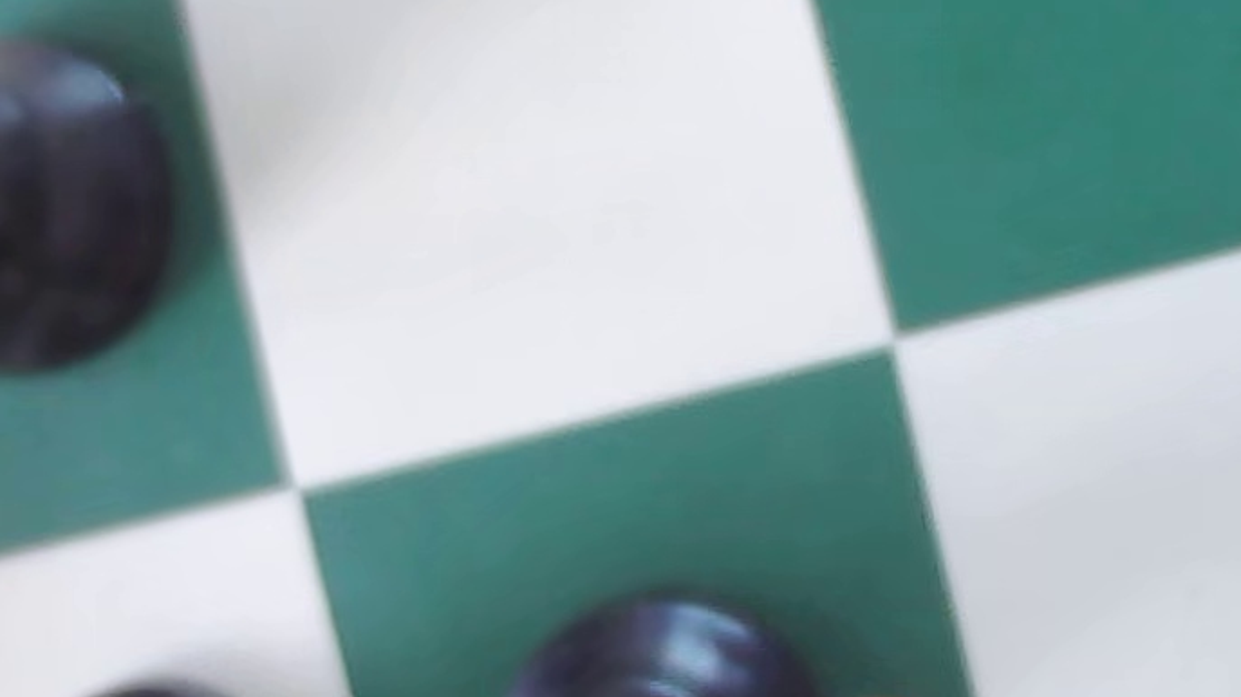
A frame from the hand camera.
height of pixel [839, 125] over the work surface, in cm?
0.0 centimeters
